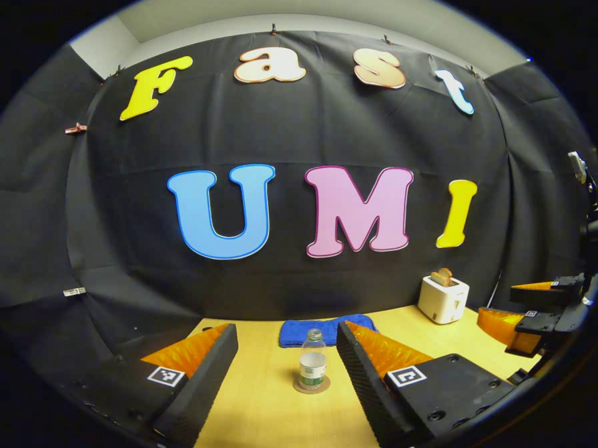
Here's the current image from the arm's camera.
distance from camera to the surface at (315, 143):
63.6 cm.
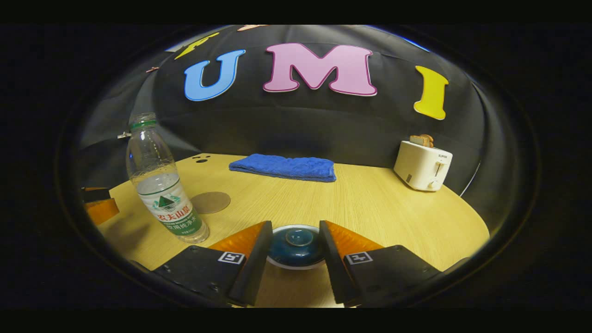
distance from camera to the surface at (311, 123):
50.3 cm.
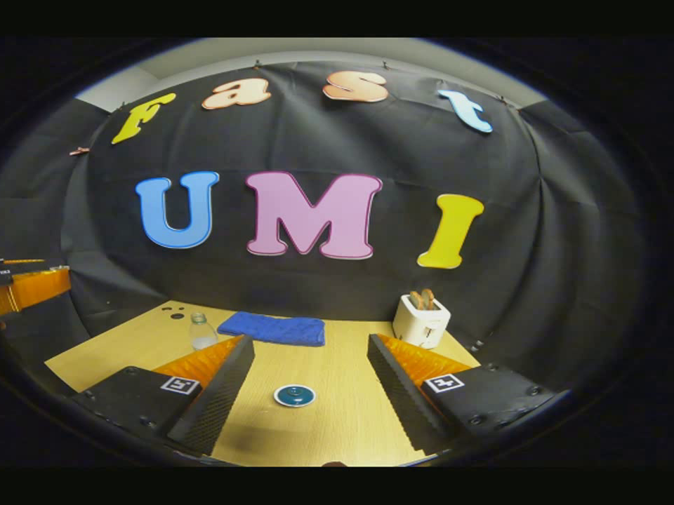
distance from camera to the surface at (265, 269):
68.8 cm.
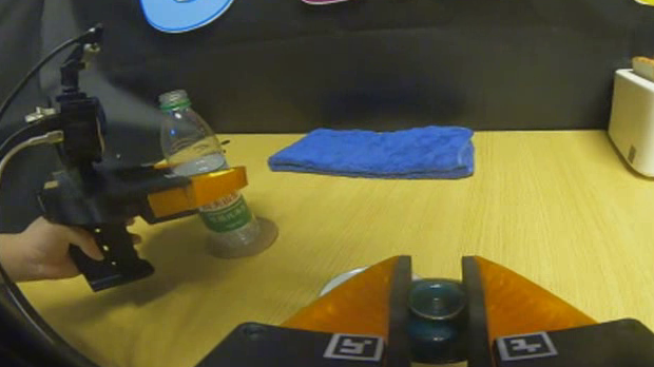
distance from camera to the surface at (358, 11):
48.9 cm.
